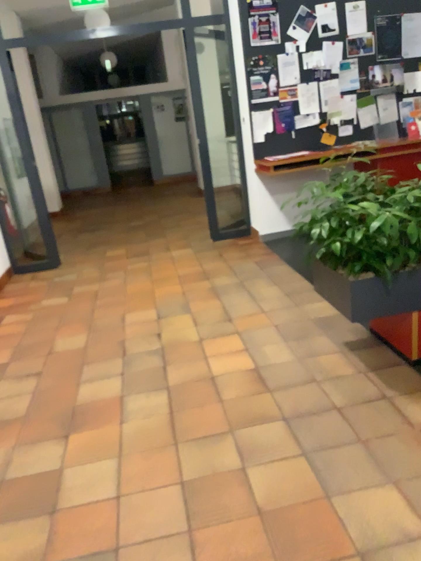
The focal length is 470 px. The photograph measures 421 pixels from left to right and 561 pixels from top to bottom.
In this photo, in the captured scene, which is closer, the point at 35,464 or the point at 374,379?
the point at 35,464

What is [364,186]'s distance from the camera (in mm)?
2543

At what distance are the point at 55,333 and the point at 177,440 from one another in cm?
174

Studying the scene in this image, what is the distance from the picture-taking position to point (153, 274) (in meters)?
4.57

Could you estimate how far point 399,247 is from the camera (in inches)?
83.3

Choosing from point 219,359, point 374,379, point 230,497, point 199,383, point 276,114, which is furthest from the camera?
point 276,114

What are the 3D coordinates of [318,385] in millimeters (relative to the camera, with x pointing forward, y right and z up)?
(2379, 549, -564)

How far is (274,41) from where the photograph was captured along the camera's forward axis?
4.65 m

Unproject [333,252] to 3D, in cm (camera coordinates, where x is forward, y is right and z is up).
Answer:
(221, 58, 11)

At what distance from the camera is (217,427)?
2166 mm

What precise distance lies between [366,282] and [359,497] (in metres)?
0.97

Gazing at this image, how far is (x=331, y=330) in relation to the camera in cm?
294

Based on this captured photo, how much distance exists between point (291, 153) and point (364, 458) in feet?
11.7

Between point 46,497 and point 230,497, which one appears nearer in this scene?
point 230,497

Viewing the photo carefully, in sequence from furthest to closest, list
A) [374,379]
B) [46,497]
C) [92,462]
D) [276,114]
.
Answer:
1. [276,114]
2. [374,379]
3. [92,462]
4. [46,497]

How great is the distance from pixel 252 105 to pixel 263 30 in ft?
2.27

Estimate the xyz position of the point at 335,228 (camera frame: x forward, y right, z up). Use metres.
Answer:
(2.22, 0.60, 0.22)

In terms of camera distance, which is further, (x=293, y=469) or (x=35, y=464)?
(x=35, y=464)

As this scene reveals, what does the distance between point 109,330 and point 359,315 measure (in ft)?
6.06

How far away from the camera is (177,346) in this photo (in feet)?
9.95

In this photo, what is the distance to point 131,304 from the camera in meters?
3.86

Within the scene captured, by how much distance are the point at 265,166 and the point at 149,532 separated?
3781 mm

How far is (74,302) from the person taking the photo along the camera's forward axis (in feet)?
13.4
